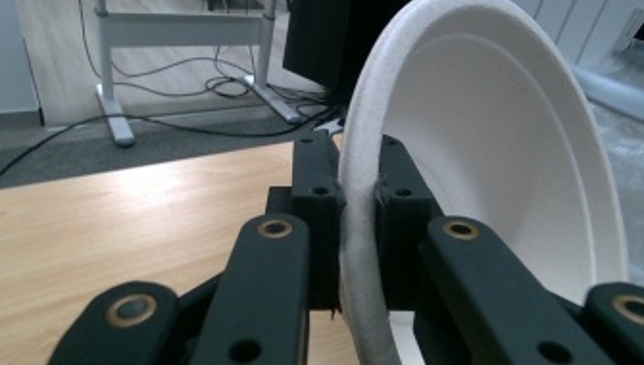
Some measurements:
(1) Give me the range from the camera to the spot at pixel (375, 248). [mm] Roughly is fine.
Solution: Roughly 89 millimeters
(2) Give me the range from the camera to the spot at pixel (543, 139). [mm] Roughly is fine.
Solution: Roughly 184 millimeters
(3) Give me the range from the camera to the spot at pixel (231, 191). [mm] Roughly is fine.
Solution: Roughly 480 millimeters
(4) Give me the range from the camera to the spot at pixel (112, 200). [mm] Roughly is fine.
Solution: Roughly 430 millimeters
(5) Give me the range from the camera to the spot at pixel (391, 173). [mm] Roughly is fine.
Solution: Roughly 94 millimeters
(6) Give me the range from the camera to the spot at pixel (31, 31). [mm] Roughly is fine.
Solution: Roughly 2212 millimeters
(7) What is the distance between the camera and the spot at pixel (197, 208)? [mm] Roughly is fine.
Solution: Roughly 445 millimeters
